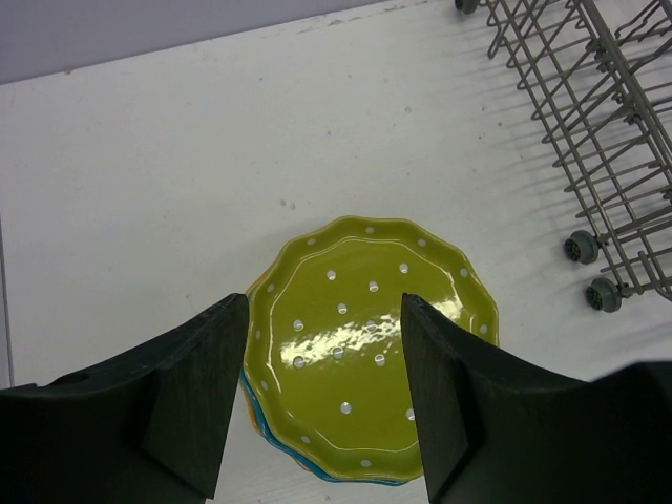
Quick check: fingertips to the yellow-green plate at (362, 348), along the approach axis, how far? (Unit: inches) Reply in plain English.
The fingertips would come level with the yellow-green plate after a forward move of 2.4 inches.
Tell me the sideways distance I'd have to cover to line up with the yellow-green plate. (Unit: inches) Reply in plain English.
Measured sideways from the fingers, the position of the yellow-green plate is 0.9 inches to the right.
